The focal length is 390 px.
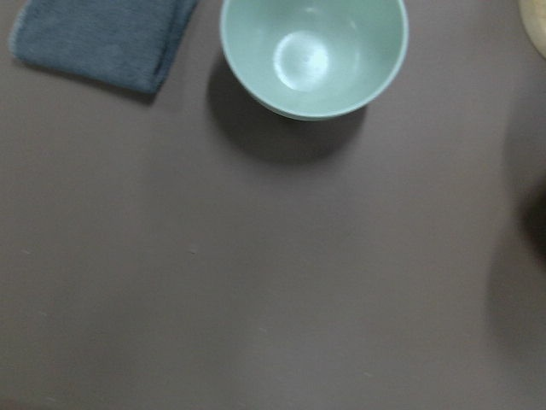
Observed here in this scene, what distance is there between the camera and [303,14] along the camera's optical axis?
13.09 inches

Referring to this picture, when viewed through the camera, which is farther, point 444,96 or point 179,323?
point 444,96

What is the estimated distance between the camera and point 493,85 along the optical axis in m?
0.345

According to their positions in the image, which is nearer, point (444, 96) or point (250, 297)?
point (250, 297)

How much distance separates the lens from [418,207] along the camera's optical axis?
33.0cm

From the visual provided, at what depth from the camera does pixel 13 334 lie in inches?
12.00

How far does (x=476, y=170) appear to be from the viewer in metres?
0.336

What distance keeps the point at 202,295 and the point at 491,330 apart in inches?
9.37

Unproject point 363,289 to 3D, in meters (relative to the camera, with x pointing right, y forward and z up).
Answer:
(0.073, 0.322, -0.070)

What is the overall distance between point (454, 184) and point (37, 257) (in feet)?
1.132

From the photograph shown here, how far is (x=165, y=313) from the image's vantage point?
31.2 cm

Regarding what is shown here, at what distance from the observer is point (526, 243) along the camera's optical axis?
13.06 inches

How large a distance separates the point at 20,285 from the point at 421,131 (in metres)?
0.350

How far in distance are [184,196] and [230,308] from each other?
97 millimetres

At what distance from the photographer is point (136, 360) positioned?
0.308 m

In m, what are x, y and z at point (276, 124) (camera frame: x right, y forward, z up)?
(0.002, 0.331, 0.067)

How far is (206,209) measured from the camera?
32.2 centimetres

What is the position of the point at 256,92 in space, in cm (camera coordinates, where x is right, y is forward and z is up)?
(-1.2, 27.6, 7.8)

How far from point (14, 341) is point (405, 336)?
12.12 inches

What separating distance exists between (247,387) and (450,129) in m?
0.271

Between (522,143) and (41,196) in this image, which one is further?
(522,143)
